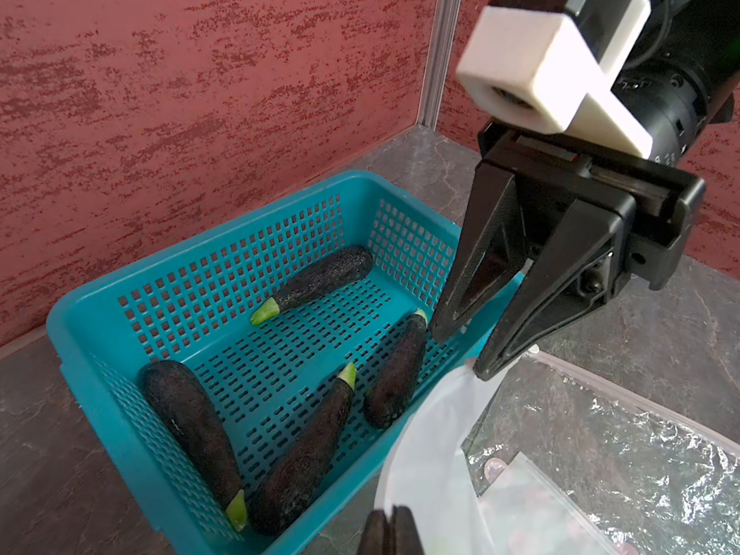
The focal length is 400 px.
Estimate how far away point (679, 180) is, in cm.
16.1
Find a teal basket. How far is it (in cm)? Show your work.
Location: (169, 307)
Endpoints: (126, 482), (404, 192)
Span in the image = √((404 − 126)² + (482 − 192)²) = 402 px
Real span ≈ 36.3 cm
Depth = focal length × real span ÷ span in the image = 400 × 36.3 ÷ 402 = 36.1 cm
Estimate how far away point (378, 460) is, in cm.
26.5
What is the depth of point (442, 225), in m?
0.443
